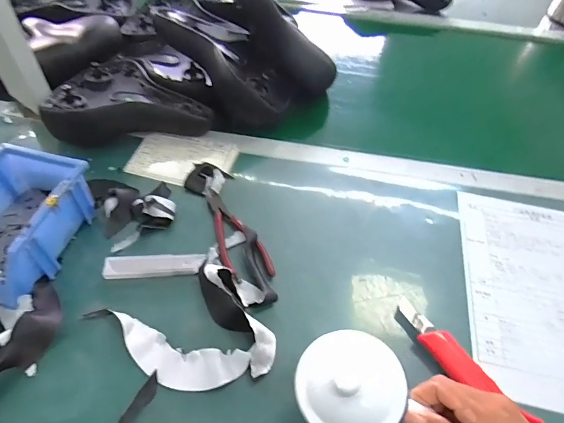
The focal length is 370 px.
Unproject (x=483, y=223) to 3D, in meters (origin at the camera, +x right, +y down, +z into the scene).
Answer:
(0.287, 0.019, 0.550)

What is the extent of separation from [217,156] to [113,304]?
0.278m

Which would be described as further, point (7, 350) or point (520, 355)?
point (520, 355)

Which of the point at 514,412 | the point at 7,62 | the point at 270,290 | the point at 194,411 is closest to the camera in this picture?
the point at 514,412

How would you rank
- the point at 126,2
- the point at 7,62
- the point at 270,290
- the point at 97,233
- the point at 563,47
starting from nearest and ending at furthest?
the point at 270,290 → the point at 97,233 → the point at 7,62 → the point at 126,2 → the point at 563,47

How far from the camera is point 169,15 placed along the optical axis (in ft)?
2.038

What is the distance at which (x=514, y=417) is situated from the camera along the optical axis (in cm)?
25.2

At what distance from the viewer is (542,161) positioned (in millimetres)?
1140

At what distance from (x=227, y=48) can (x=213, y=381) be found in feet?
1.667

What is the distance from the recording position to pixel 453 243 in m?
0.508

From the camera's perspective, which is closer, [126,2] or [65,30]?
[65,30]

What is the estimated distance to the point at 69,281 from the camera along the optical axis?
16.85 inches

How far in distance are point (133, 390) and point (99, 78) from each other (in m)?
0.511

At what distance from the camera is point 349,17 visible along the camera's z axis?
3.475 feet

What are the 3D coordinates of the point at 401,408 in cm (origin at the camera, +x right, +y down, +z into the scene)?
(8.9, 14.8, 27.5)

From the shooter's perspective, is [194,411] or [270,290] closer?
[194,411]

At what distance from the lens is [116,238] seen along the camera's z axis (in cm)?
47.6

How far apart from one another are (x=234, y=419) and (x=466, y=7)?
1.197 m

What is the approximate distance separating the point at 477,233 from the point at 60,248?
1.809ft

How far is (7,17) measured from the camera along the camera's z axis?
0.519 meters

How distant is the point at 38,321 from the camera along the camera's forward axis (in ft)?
1.233

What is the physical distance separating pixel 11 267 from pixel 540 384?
22.48 inches

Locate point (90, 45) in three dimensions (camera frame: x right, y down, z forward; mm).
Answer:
(-344, -295, 678)
